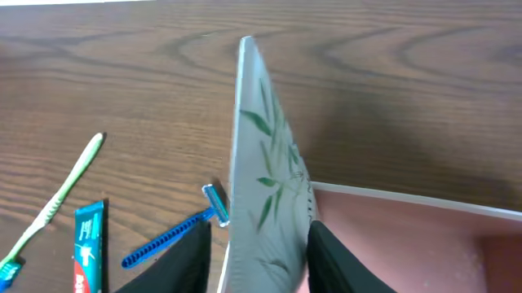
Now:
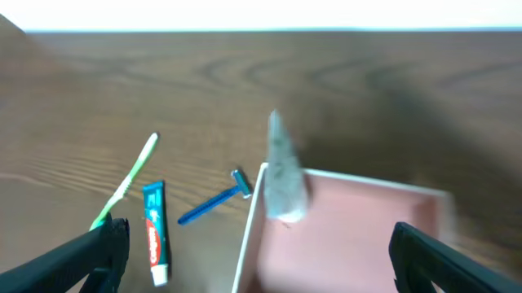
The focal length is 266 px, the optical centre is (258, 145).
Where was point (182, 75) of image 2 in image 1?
[141, 57]
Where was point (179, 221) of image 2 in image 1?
[123, 263]
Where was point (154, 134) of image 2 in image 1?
[98, 136]
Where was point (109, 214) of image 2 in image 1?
[24, 251]
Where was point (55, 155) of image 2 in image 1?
out of view
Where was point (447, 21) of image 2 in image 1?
out of view
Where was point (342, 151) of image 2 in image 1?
[362, 154]
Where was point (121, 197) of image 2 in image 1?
[43, 225]
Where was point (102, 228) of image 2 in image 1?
on the gripper
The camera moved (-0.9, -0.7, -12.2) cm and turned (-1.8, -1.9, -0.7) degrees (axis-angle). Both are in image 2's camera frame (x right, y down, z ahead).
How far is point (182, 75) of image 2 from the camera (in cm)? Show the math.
In image 1: (141, 57)
Lens distortion: small
Without the rotation = (141, 57) rotated by (1.8, 1.9, 0.7) degrees = (151, 48)
Shift in x = 151 − 182 = -31 px
Pixels from centre = 151 − 258 = -107 px
Depth = (focal length × move right − pixels from centre × move ahead) / shift = (266 × (-0.9) − (-107) × (-12.2)) / (-31) = (-239.4 − 1305.4) / (-31) = -1544.8 / (-31) = 49.8 cm
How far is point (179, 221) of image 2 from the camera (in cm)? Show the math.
In image 1: (123, 263)
Lens distortion: small
Without the rotation = (123, 263) rotated by (1.8, 1.9, 0.7) degrees = (134, 250)
Shift in x = 134 − 179 = -45 px
Pixels from centre = 134 − 258 = -124 px
Depth = (focal length × move right − pixels from centre × move ahead) / shift = (266 × (-0.9) − (-124) × (-12.2)) / (-45) = (-239.4 − 1512.8) / (-45) = -1752.2 / (-45) = 38.9 cm
